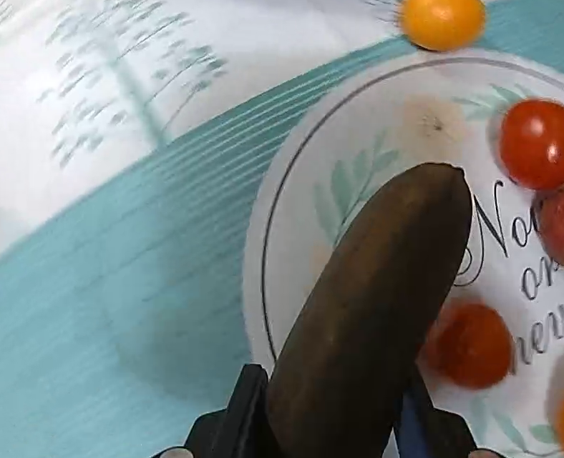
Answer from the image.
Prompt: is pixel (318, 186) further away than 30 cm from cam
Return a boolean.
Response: false

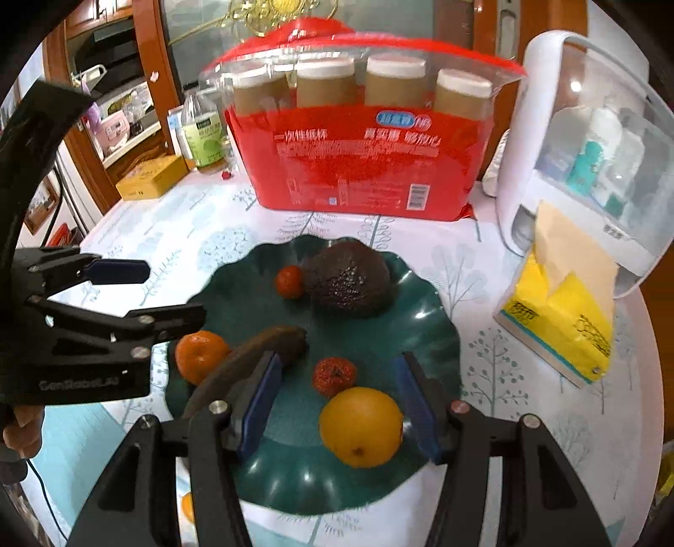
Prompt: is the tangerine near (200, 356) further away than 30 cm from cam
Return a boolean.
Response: false

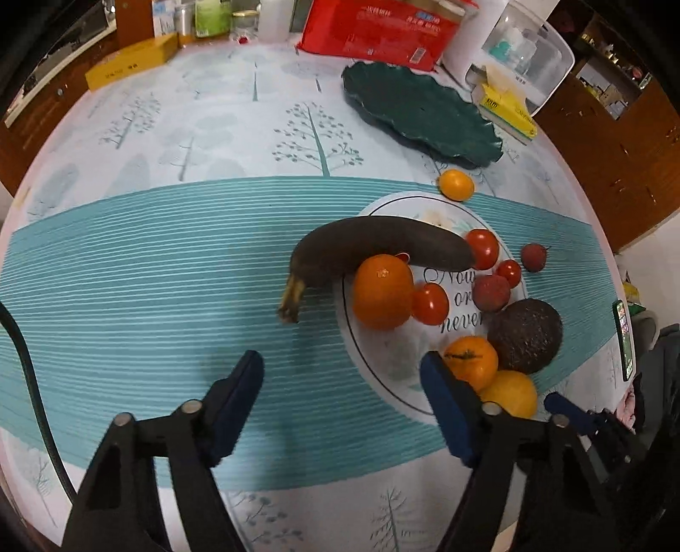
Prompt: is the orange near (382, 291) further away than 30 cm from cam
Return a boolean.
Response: false

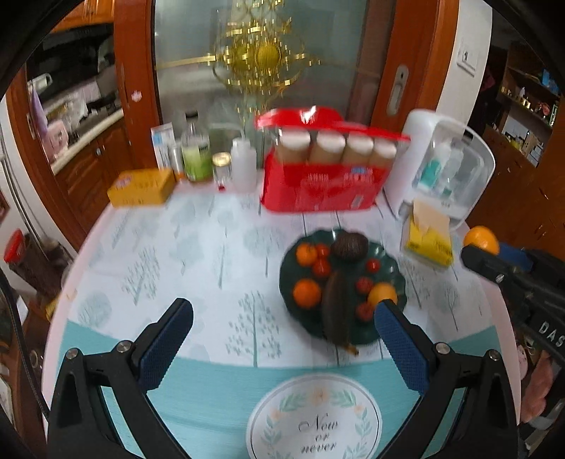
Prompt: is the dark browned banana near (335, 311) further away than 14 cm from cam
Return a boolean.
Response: true

